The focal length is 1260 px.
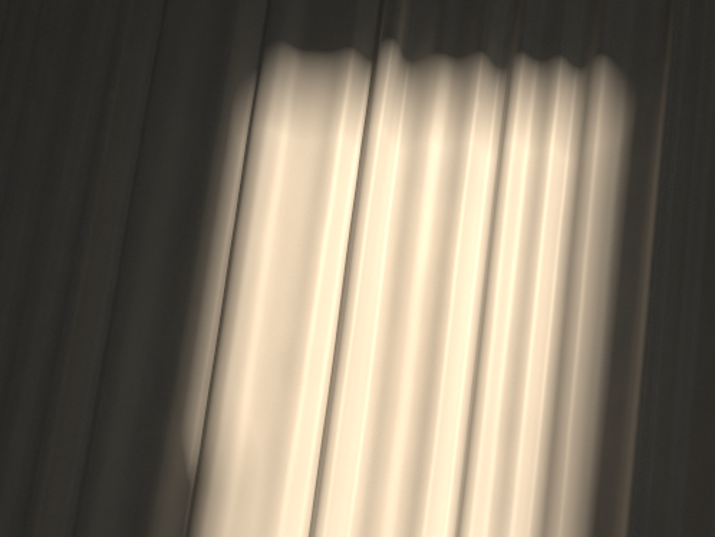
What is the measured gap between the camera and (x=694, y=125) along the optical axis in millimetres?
5927

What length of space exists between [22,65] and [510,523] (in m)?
3.47

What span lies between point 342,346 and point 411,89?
53.3 inches

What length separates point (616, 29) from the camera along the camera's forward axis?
619 centimetres

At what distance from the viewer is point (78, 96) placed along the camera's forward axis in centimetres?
669

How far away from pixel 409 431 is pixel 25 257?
84.5 inches

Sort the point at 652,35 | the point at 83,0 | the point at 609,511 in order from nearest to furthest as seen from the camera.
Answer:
the point at 609,511 < the point at 652,35 < the point at 83,0

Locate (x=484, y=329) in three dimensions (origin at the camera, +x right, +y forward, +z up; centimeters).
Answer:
(58, 577, -27)

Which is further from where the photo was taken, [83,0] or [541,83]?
[83,0]

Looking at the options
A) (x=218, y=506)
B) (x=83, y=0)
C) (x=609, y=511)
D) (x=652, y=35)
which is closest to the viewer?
(x=609, y=511)

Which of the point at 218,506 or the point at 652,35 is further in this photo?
the point at 652,35

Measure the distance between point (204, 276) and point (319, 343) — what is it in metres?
0.67

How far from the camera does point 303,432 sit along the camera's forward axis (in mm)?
5829

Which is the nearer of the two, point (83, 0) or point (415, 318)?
point (415, 318)

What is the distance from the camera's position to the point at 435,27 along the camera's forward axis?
21.0 feet

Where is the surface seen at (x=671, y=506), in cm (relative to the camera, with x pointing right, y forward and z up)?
(136, 531, -101)

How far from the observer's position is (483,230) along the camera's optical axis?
604 centimetres

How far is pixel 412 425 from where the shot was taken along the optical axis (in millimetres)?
5732

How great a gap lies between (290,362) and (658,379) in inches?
66.8

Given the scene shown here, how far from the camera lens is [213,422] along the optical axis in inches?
232

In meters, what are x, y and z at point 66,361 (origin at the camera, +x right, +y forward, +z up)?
(-1.37, 6.17, -0.45)

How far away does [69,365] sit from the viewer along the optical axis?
20.2 feet

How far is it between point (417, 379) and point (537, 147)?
1243mm
